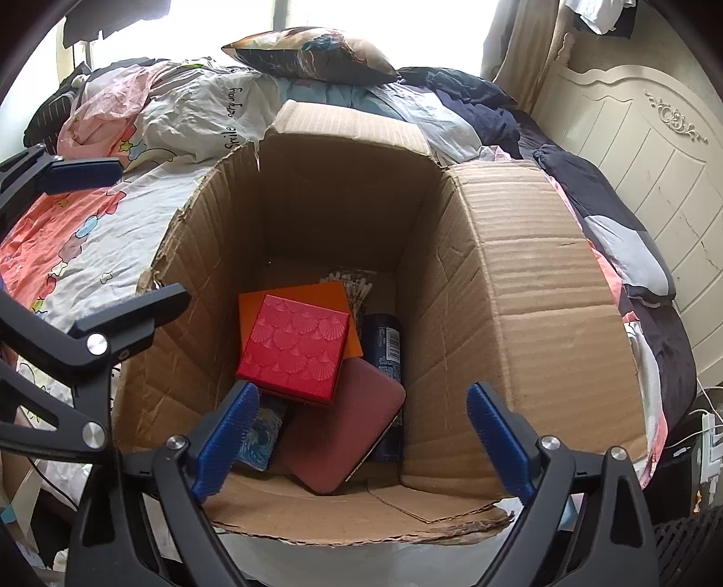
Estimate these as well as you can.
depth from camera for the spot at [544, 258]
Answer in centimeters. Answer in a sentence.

The distance between the lens and the spot at [544, 258] is 13.2 centimeters.

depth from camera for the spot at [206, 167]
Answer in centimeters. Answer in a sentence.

The distance between the lens and the spot at [206, 167] is 41.9 centimeters.

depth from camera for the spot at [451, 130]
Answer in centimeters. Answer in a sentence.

The distance between the lens and the spot at [451, 130] is 48.0 centimeters.

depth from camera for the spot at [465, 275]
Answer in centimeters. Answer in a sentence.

The distance between the lens and the spot at [465, 275] is 16.0 centimeters.

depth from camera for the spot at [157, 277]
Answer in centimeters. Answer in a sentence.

The distance between the lens and the spot at [157, 277] is 10.8 centimeters.

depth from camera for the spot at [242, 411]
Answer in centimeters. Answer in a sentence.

The distance between the lens and the spot at [242, 411] is 9.3 centimeters.

